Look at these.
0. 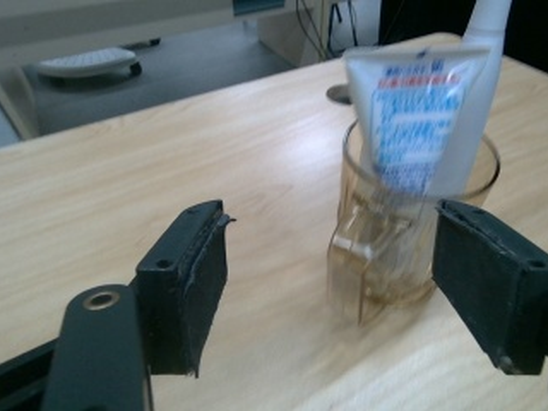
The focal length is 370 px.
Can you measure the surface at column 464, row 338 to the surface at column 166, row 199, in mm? 239 millimeters
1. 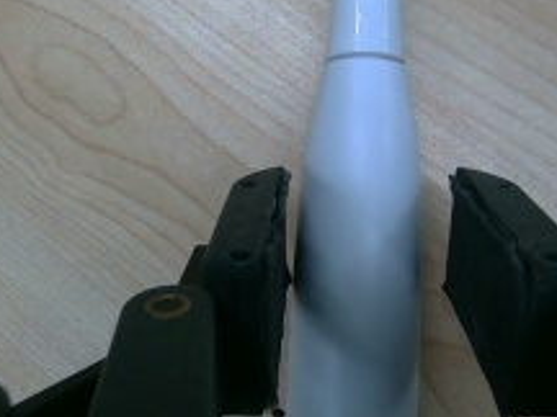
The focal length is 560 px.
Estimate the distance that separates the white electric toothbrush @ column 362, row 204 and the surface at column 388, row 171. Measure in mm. 7 millimeters
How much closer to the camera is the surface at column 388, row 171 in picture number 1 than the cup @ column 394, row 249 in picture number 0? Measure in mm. 94 millimeters
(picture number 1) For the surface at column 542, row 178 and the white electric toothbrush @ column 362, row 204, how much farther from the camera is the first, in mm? 28 millimeters
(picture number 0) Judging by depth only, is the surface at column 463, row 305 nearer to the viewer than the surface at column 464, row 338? yes
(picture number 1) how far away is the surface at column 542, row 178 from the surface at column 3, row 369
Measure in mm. 126 millimeters
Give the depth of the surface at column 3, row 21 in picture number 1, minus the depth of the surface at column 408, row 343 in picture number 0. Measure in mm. -85 millimeters
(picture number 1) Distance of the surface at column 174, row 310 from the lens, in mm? 71 millimeters
